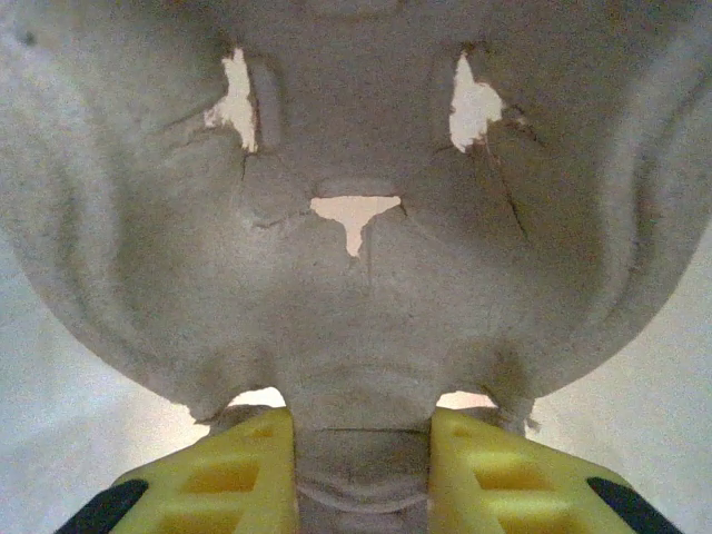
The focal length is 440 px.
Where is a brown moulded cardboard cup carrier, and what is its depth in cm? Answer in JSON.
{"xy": [356, 279], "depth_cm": 9.6}
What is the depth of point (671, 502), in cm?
25.4
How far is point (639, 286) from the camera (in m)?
0.076
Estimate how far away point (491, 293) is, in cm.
9.2
